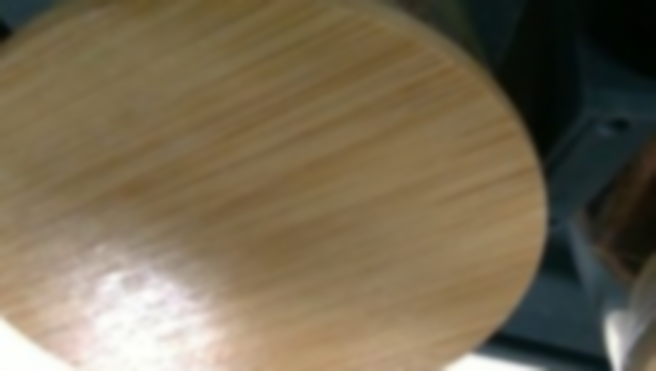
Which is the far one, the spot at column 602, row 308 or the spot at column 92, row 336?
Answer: the spot at column 602, row 308
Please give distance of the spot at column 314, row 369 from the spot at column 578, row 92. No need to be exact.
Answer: 0.04 meters
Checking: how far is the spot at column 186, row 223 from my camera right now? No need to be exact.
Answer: 0.06 meters
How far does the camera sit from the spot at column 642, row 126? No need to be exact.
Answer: 0.06 meters
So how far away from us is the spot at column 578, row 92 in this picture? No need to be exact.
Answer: 0.06 meters
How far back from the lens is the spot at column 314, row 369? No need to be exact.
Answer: 0.08 meters
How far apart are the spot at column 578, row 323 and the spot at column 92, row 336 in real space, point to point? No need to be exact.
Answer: 0.19 meters
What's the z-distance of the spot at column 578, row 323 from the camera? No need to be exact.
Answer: 0.22 meters
